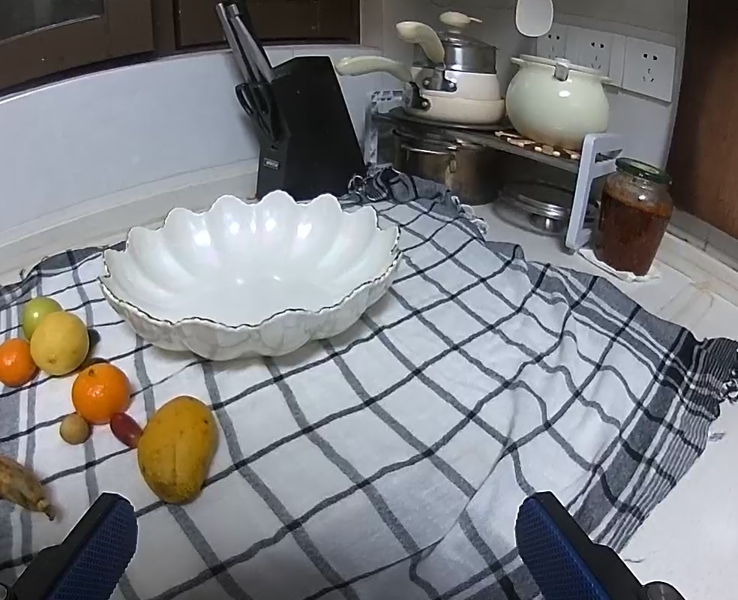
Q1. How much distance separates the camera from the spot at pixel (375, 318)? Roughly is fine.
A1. That's 44 cm.

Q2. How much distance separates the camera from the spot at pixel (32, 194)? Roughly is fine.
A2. That's 53 cm.

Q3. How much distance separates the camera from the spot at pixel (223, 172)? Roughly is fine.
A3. That's 71 cm.

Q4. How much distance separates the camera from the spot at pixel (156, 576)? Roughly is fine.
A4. That's 20 cm.

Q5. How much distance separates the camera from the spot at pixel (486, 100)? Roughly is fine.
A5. That's 68 cm.

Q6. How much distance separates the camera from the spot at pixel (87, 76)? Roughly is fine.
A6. That's 51 cm.

